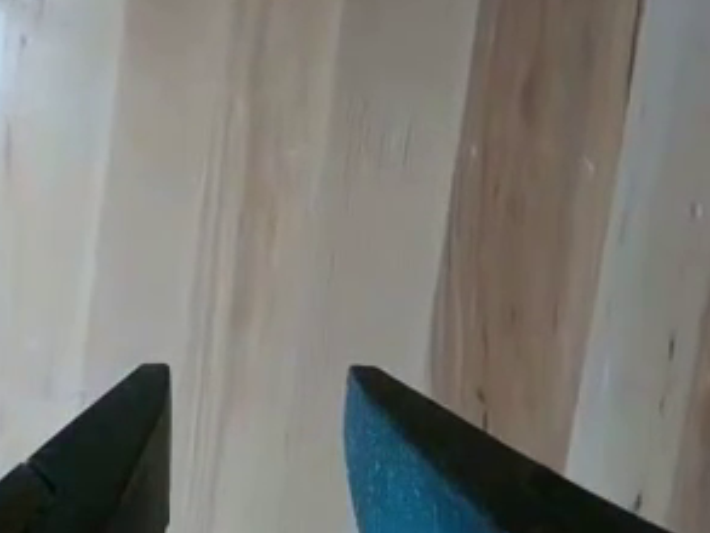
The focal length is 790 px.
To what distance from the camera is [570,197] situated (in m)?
0.24

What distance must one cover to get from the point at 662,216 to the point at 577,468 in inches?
2.87

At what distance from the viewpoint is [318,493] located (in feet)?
0.87

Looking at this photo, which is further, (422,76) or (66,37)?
(66,37)

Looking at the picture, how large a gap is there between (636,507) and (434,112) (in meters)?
0.12

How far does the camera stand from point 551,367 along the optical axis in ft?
0.78

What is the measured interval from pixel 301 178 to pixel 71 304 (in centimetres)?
11.2

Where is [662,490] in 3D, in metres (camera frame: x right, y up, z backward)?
(0.080, -0.060, -0.229)

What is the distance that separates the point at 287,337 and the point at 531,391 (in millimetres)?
79

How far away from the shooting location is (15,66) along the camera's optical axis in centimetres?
31.5

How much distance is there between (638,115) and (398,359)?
3.81 inches

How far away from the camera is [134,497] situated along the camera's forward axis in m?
0.07

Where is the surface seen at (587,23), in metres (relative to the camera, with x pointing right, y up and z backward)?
(0.063, 0.068, -0.235)

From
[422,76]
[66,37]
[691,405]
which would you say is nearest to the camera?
[691,405]

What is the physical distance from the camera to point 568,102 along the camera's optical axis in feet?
0.78

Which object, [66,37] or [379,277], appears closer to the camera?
[379,277]

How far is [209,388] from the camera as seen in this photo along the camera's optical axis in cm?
28.0

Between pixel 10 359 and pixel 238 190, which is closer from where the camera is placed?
pixel 238 190

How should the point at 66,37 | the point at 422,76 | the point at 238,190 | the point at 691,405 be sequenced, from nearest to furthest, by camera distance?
the point at 691,405
the point at 422,76
the point at 238,190
the point at 66,37

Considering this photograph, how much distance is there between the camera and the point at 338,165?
26.2cm

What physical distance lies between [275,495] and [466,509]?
0.21m

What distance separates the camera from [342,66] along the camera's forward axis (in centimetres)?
26.2

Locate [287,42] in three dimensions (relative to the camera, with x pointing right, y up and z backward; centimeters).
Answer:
(-2.4, 7.7, -26.9)
